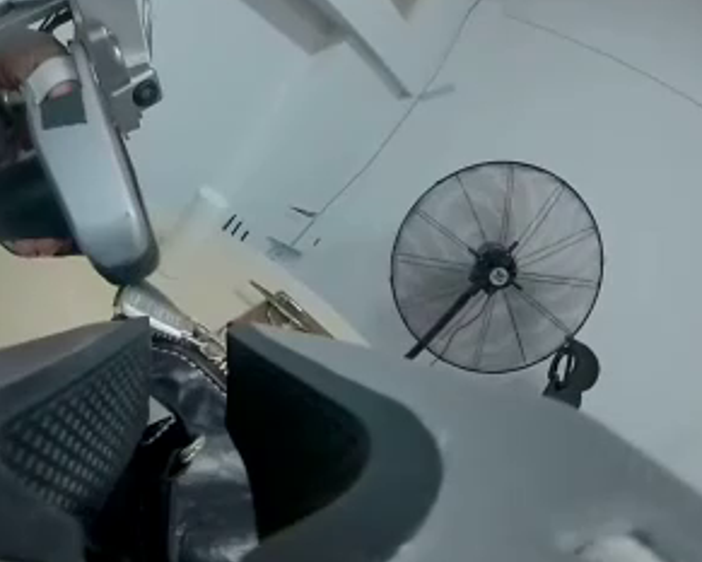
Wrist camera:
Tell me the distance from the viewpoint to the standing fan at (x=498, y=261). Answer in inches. About 56.4 inches
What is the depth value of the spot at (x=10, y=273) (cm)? About 35.2 centimeters
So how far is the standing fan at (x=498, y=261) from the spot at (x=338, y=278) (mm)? About 824 millimeters
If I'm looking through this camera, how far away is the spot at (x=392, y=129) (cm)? About 185.4 centimeters
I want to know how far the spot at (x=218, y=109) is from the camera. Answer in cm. About 112.6 centimeters
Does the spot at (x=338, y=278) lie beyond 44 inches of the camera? Yep
